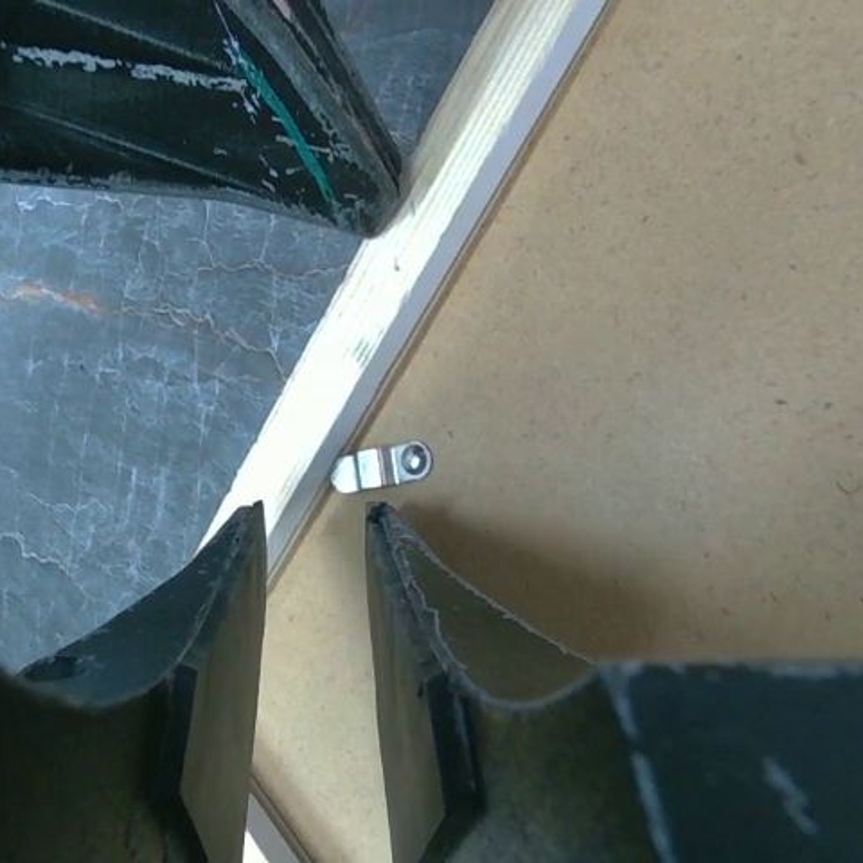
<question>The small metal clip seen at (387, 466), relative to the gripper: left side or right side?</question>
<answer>right</answer>
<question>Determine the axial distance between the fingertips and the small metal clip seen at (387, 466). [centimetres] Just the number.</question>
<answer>1</answer>
